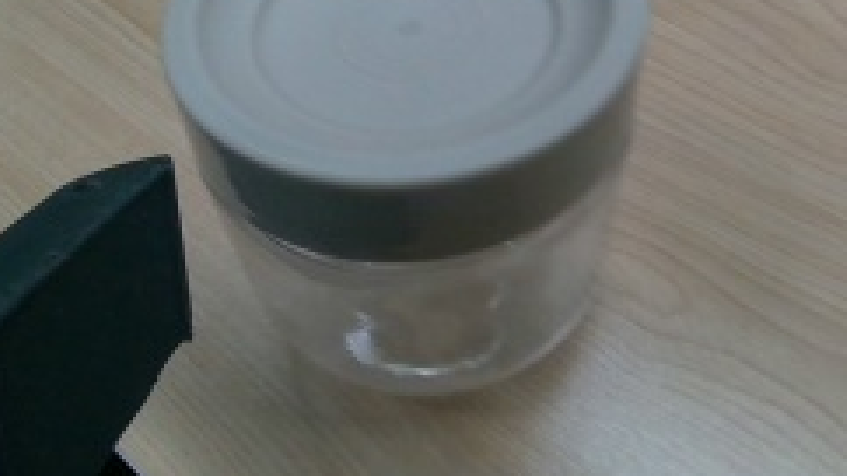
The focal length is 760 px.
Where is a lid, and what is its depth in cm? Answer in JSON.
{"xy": [411, 19], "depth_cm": 12.8}
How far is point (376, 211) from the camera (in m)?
0.106
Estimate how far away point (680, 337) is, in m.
0.177
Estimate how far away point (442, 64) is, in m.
0.121
